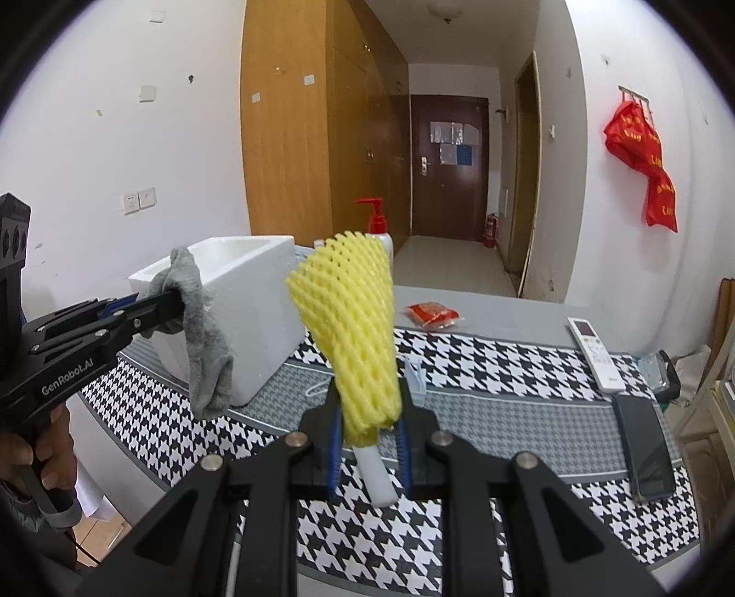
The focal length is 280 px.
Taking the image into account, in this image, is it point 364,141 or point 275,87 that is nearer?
point 275,87

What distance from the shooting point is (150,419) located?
0.270 metres

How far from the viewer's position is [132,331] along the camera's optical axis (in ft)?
0.394

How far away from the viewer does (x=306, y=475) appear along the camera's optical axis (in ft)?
0.223

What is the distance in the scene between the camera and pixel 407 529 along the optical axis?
0.180 metres

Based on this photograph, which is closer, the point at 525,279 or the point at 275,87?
the point at 275,87

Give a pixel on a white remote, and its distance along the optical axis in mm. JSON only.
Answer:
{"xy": [595, 353], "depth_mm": 323}

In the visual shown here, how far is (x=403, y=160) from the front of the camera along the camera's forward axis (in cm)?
301.2

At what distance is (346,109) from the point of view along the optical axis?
136.6cm

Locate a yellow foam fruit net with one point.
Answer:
[353,321]

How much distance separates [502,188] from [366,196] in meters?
2.061

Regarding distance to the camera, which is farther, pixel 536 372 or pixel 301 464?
pixel 536 372

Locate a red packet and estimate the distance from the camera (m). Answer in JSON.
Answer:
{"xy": [432, 316], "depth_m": 0.436}

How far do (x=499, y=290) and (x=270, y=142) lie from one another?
2.115m

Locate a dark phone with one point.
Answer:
(646, 445)

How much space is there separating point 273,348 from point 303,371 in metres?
0.052

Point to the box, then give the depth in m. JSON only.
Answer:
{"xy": [257, 294], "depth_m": 0.307}

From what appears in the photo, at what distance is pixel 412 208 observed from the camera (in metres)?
3.705

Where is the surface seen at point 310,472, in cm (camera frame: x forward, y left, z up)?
(6.9, 1.6, -4.5)

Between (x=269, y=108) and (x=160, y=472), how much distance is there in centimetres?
171.2

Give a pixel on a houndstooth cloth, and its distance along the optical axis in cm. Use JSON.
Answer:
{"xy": [505, 362], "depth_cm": 36.1}

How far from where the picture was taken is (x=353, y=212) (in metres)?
1.758

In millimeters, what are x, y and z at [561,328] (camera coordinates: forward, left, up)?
(421, -348, -29)
